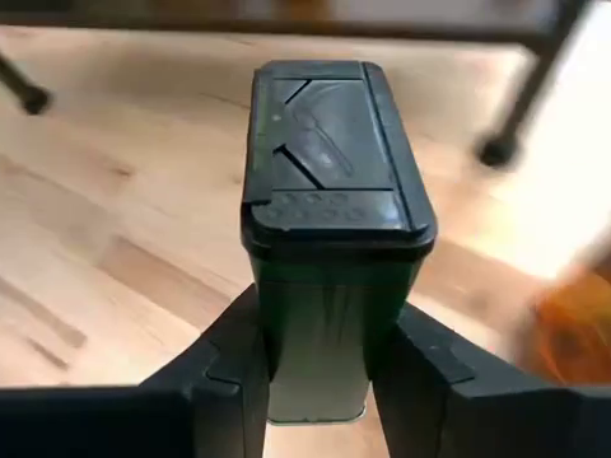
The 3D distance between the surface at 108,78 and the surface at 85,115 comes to 4.5 cm.
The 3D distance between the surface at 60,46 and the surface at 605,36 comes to 49.8 cm.
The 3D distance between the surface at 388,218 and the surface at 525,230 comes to 24.8 cm.
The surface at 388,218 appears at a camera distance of 6.5 cm.
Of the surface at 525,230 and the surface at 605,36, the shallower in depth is the surface at 525,230.
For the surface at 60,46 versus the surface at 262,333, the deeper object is the surface at 60,46.
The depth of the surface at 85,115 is 37.0 cm.
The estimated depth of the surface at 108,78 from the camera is 38.6 cm.
